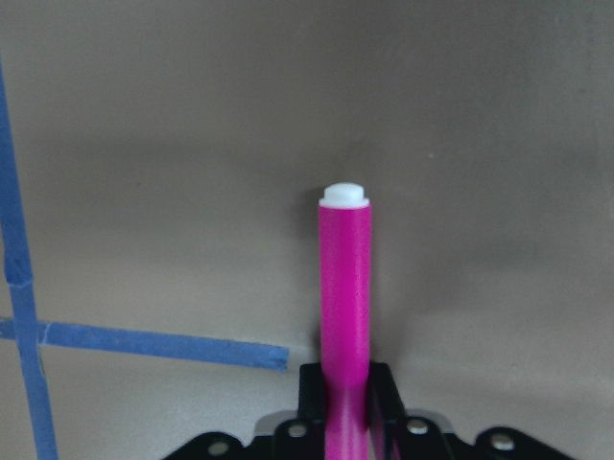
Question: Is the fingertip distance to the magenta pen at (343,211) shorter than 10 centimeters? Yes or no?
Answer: yes

